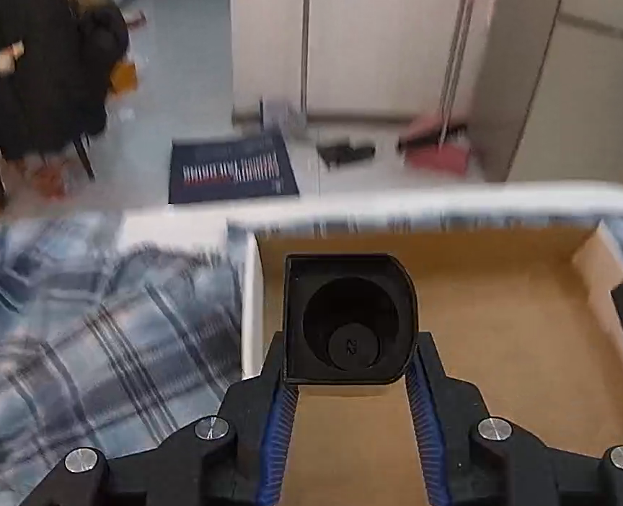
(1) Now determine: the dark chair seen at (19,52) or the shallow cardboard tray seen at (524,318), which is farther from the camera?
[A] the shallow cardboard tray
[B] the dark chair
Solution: B
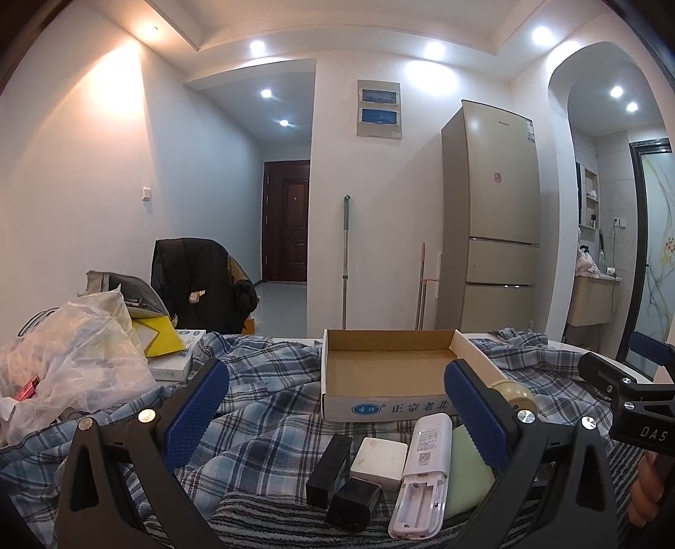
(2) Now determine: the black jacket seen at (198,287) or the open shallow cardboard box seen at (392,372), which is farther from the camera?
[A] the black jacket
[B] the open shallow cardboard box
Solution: A
